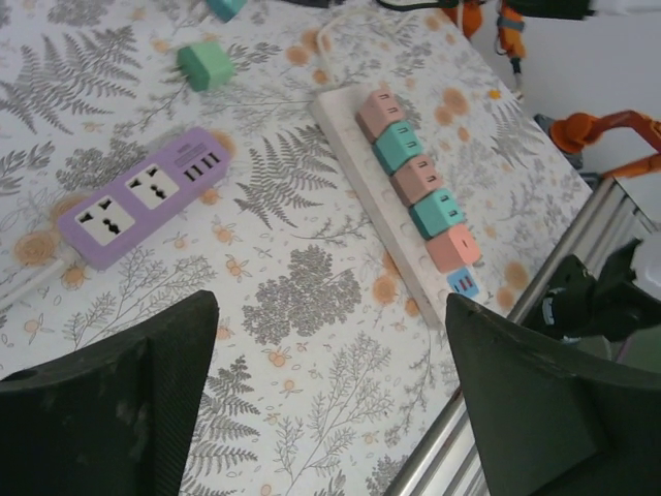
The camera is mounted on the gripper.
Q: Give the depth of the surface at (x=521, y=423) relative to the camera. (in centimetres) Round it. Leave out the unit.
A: 9
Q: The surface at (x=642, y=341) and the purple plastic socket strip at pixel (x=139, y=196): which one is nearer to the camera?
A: purple plastic socket strip at pixel (x=139, y=196)
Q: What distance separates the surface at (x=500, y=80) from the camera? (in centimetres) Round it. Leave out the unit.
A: 65
